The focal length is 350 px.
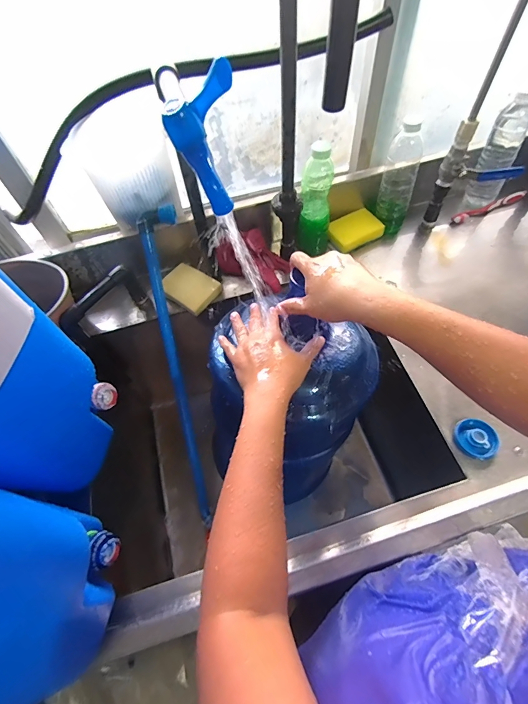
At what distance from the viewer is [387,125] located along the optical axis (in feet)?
2.33

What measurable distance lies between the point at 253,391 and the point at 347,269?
0.575 feet

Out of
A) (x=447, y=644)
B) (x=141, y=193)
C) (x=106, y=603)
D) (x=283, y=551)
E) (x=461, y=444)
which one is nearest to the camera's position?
(x=447, y=644)

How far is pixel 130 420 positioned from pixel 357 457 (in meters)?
0.56

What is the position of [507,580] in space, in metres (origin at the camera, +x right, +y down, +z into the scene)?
(0.163, 0.153, 0.238)

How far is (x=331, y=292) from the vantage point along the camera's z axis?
0.38 meters

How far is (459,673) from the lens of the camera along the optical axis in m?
0.20

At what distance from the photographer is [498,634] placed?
8.05 inches

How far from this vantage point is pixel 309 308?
0.41 metres

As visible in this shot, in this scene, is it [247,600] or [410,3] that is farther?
[410,3]

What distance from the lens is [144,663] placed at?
60.8cm

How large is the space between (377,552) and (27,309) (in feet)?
1.64

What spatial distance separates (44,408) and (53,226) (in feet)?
1.62

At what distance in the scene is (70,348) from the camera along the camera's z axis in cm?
44.0

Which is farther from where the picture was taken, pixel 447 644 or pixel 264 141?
pixel 264 141

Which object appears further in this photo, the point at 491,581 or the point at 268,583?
the point at 268,583

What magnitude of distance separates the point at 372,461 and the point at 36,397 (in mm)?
708

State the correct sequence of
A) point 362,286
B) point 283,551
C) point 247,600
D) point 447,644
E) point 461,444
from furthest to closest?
point 461,444 > point 362,286 > point 283,551 > point 247,600 > point 447,644

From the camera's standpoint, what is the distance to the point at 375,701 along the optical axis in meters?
0.21

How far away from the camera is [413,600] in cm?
27.2

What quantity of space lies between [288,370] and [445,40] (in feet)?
3.31

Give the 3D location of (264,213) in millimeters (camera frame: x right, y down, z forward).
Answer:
(1, -289, 743)

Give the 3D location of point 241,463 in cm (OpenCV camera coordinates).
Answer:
(-2.3, 11.4, 36.3)
